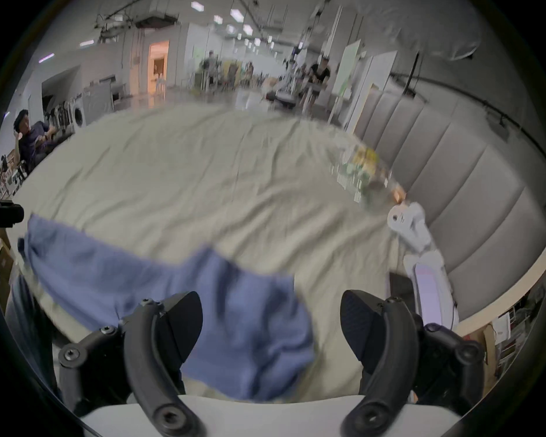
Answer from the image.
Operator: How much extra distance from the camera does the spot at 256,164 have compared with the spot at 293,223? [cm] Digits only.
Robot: 10.6
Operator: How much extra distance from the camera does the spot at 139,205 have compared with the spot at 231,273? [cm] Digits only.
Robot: 3.3
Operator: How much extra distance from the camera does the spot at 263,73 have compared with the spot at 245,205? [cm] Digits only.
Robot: 445.6
